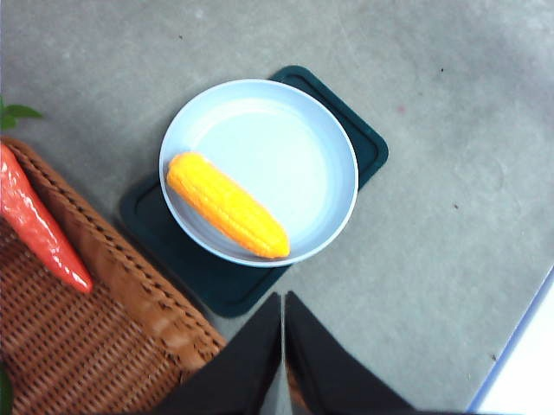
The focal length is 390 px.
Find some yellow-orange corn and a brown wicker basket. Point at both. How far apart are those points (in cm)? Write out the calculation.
Yellow-orange corn: pixel (227, 205), depth: about 36.1 cm
Brown wicker basket: pixel (96, 328), depth: about 34.1 cm
Gap in the image plane: about 15.3 cm
Depth gap = 36.1 - 34.1 = 2.0 cm
Total distance = sqrt(gap in the image plane^2 + depth gap^2) = sqrt(15.3^2 + 2.0^2) = 15.4 cm
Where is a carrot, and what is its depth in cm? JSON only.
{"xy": [39, 225], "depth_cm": 32.4}
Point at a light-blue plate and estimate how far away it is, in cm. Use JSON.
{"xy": [286, 139], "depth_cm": 43.9}
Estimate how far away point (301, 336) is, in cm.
9.1
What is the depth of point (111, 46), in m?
0.438
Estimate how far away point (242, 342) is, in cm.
8.9
